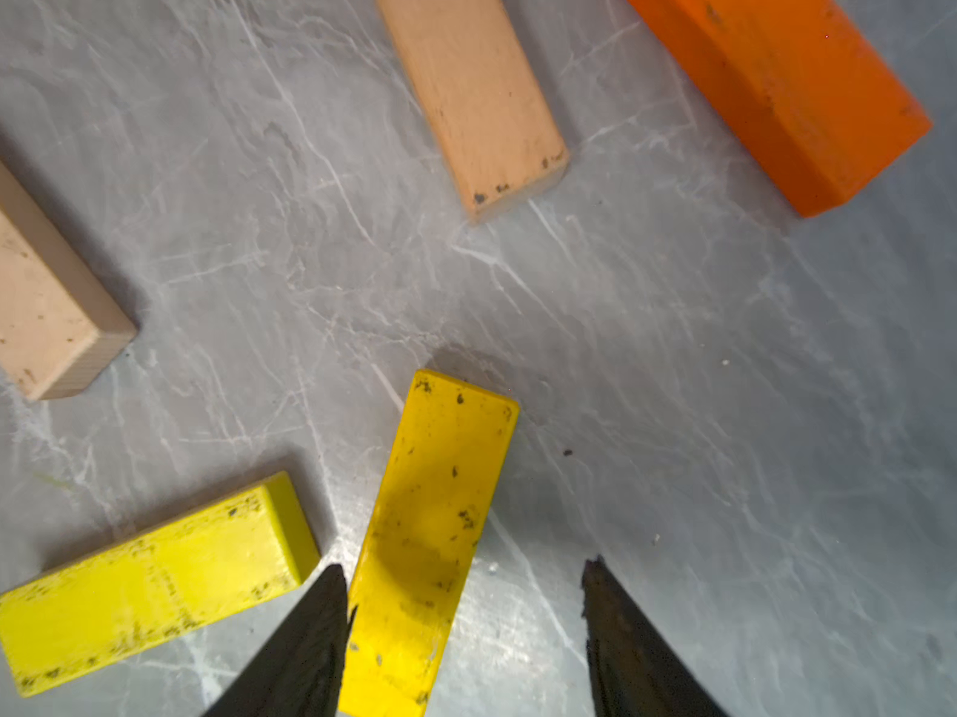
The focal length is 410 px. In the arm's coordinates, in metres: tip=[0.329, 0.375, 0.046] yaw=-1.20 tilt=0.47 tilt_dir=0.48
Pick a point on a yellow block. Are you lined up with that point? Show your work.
Yellow block: pixel (433, 535)
Spot straight below the gripper: (473, 558)
Offset right in the image: about -0.012 m
Offset up in the image: about 0.006 m
Image right, in the arm's axes = (cos(yaw), sin(yaw)) = (cos(-1.20), sin(-1.20)) = (0.362, -0.932)
Image up, in the arm's axes = (-sin(yaw), cos(yaw)) = (0.932, 0.362)
Move = offset right * image right + offset up * image up = -0.012 * (0.362, -0.932) + 0.006 * (0.932, 0.362) = (0.001, 0.013) m
New position = tip + move = (0.329, 0.375) + (0.001, 0.013) = (0.330, 0.388) m
Distance to move = sqrt(0.001^2 + 0.013^2) = 0.013 m
Lined up (within 0.02 m)? 0.013 < 0.02, so yes
